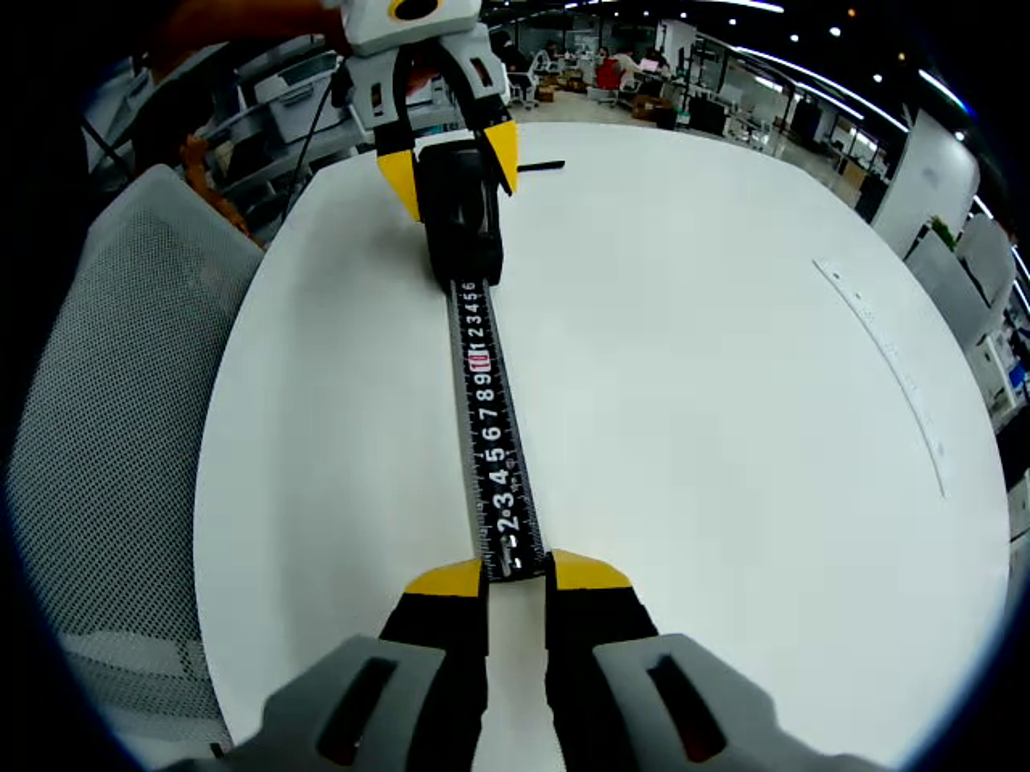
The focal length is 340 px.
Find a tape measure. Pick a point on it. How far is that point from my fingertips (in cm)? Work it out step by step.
Where the fingertips would meet: pixel (531, 553), depth ~ 12.5 cm
Tape measure: pixel (512, 550), depth ~ 11.9 cm
Ahead = object depth - fingertip depth = 11.9 - 12.5 = -0.6 cm
Right of the fingertips ~ -0.7 cm
Down from the fingertips ~ -0.4 cm
Total distance = sqrt(ahead**2 + right**2 + down**2) = sqrt((-0.6)**2 + (-0.7)**2 + (-0.4)**2) = 1.0 cm
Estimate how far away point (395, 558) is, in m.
0.13
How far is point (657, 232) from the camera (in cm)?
24.9
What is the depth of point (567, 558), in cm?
10.0
